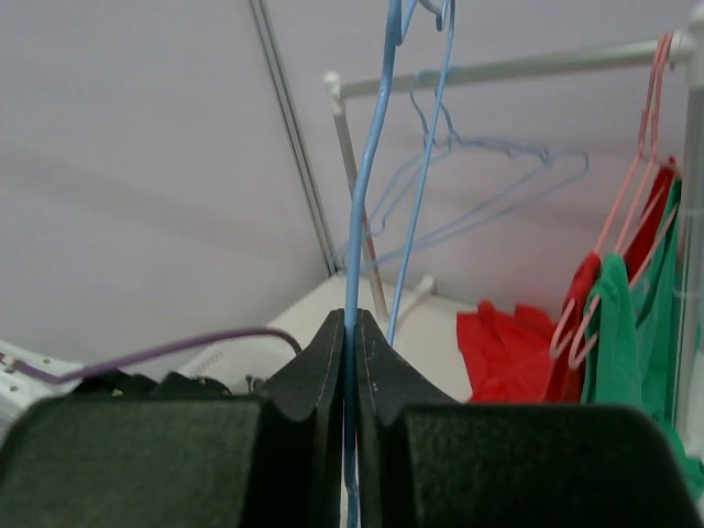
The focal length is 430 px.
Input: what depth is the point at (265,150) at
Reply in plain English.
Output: The camera is 103.5 cm from the point at (265,150).
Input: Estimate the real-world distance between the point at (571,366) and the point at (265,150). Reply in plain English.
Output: I get 85.0 cm.
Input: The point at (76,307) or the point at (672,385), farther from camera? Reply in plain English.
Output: The more distant is the point at (76,307).
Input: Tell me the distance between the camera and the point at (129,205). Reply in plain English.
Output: Roughly 82.5 cm from the viewpoint.
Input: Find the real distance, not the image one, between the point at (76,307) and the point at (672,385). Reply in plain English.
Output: About 94.2 cm.
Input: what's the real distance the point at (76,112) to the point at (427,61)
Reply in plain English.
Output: Approximately 61.9 cm.
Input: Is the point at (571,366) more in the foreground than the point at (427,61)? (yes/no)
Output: yes
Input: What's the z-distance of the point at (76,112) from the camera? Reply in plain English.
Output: Looks like 72.9 cm.
